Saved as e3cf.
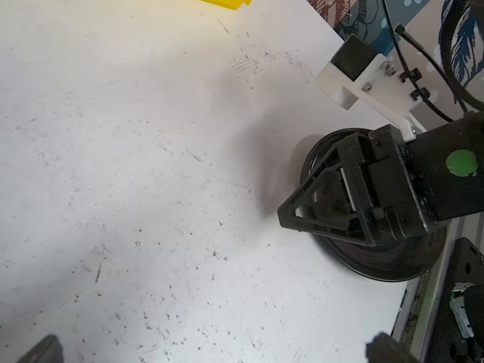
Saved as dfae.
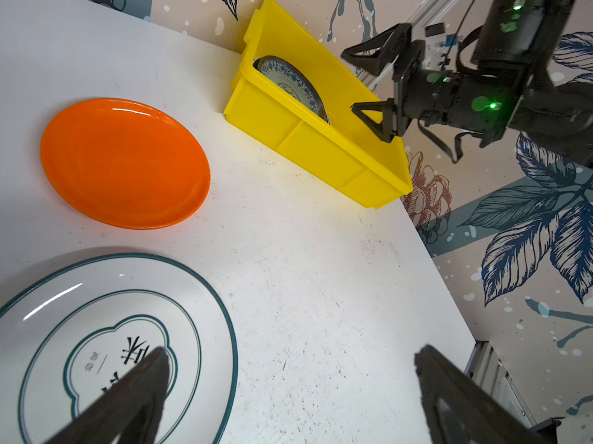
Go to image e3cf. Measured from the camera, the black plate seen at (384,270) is 30.1 cm away.
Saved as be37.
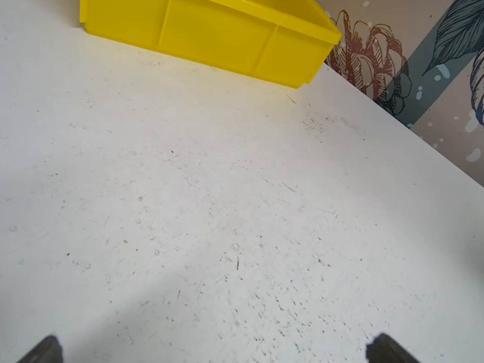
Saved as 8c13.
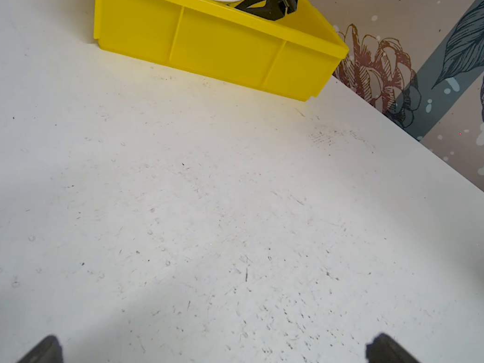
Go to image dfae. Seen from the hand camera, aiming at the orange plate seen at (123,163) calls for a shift up.
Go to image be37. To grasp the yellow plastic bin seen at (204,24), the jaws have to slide left.
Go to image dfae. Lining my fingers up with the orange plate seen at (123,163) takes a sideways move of 18.0 cm left.
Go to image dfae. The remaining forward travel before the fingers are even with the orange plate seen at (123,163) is 20.3 cm.
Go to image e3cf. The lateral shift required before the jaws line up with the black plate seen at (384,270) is 16.4 cm right.
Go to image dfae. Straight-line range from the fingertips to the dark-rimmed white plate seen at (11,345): 21.2 cm.
